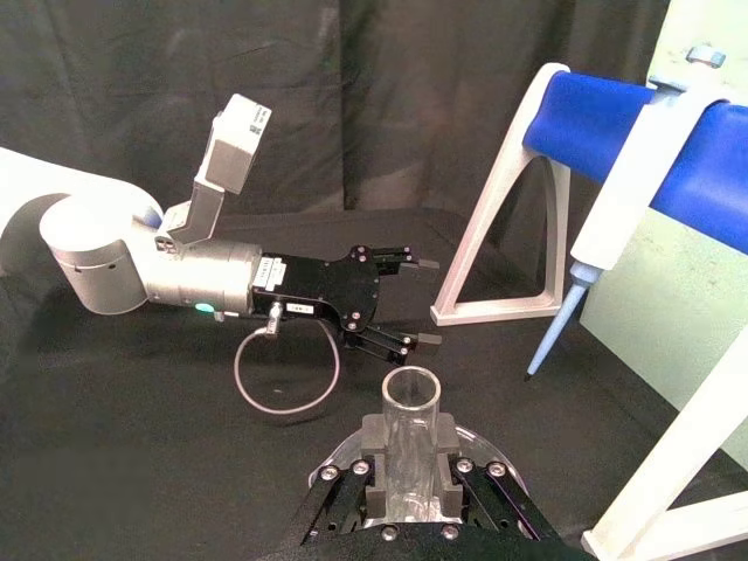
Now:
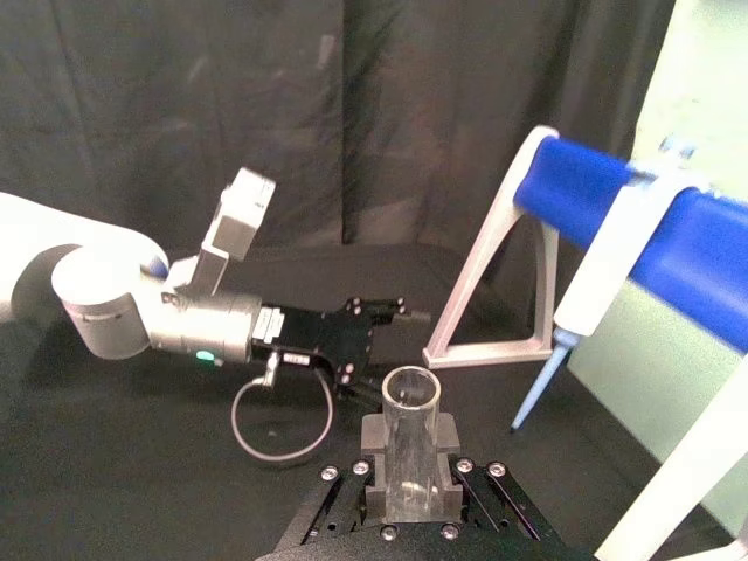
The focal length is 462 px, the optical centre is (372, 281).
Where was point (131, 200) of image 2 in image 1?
[125, 167]
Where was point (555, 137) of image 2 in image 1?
[567, 71]
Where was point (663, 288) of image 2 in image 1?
[689, 212]
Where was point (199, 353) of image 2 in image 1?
[198, 305]
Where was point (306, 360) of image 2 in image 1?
[311, 309]
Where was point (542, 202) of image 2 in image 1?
[555, 138]
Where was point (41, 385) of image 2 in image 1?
[39, 348]
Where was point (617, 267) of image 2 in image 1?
[638, 194]
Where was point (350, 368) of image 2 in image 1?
[356, 316]
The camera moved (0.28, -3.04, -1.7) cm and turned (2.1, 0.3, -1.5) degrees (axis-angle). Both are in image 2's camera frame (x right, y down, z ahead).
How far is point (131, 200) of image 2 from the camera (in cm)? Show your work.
Match in image 1: (125, 167)
Lens distortion: small
With the camera's turn undone = (125, 167) rotated by (-2.1, -0.3, 1.5) degrees = (127, 178)
Disparity in y = 178 - 200 = -22 px
Pixels from centre = 178 - 281 = -103 px
Depth = (focal length * move down - pixels from centre * move ahead) / disparity = (462 * (-3.04) - (-103) * (-1.7)) / (-22) = (-1404.48 - 175.1) / (-22) = -1579.58 / (-22) = 71.8 cm
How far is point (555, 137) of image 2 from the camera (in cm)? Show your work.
Match in image 1: (567, 71)
Lens distortion: small
With the camera's turn undone = (567, 71) rotated by (-2.1, -0.3, 1.5) degrees = (566, 97)
Disparity in y = 97 - 137 = -40 px
Pixels from centre = 97 - 281 = -184 px
Depth = (focal length * move down - pixels from centre * move ahead) / disparity = (462 * (-3.04) - (-184) * (-1.7)) / (-40) = (-1404.48 - 312.8) / (-40) = -1717.28 / (-40) = 42.9 cm
